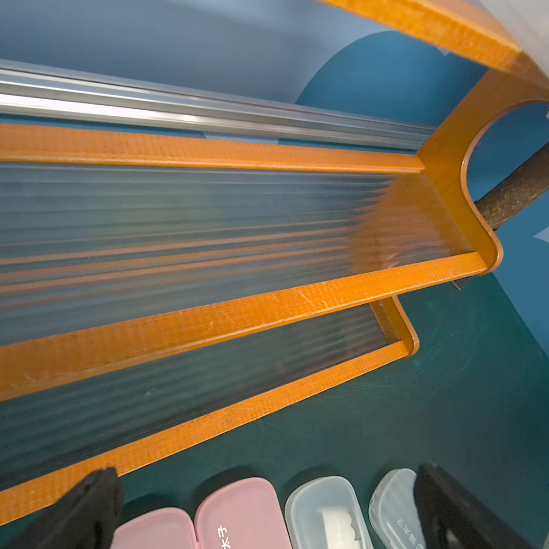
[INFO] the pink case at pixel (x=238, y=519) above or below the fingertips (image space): Below.
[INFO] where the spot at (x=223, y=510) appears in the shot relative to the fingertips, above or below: Below.
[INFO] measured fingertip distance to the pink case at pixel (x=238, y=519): 20.7 centimeters.
